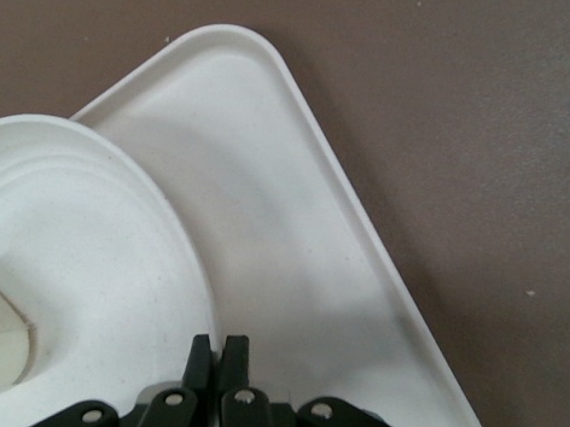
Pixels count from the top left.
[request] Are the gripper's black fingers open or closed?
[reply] Closed, or nearly so
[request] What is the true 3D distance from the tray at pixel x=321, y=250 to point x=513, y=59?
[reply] ~9.2 cm
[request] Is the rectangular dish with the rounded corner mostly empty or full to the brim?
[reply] Mostly empty
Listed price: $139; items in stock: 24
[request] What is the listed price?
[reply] $139
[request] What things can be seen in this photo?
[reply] A white round plate, a white tray, part of a pale object, a black gripper and a brown surface.
